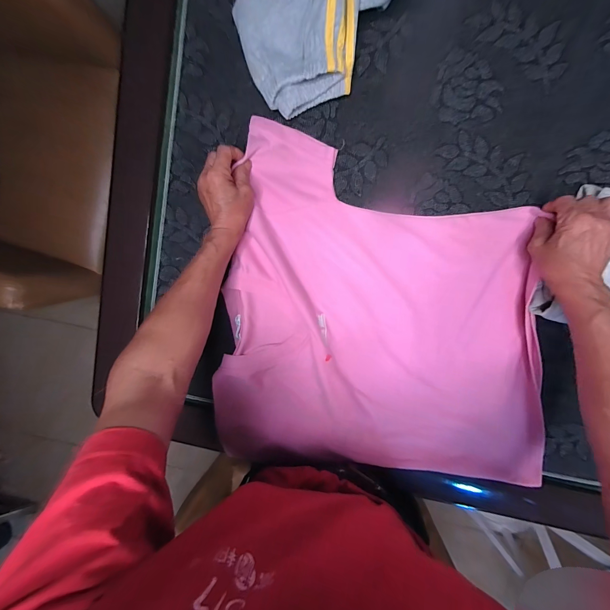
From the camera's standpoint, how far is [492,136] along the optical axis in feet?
1.260

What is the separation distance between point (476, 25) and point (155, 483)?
608 mm

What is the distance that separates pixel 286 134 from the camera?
0.400 metres

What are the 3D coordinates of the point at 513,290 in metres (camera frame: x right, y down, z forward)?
(0.292, -0.020, 0.403)

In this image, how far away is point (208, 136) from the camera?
40.7cm

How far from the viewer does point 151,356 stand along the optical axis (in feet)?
0.907

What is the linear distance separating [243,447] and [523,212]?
0.528 metres

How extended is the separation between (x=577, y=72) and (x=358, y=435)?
0.561 m

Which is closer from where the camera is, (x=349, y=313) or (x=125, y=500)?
(x=125, y=500)

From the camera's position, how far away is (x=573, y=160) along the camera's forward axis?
1.242 feet

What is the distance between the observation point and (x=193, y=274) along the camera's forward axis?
334 millimetres

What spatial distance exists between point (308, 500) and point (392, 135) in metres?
0.454

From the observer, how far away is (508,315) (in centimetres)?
40.7

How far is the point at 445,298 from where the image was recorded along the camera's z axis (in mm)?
410

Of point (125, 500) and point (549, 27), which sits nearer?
point (125, 500)

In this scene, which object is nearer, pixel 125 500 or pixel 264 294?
pixel 125 500

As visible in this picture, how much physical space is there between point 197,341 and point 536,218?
46.3 centimetres

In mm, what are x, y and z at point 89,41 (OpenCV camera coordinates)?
(-426, -521, 570)

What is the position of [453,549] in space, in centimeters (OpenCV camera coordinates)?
(60.3, 99.3, 117.1)

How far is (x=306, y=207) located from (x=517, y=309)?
330 millimetres

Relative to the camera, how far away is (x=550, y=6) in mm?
352
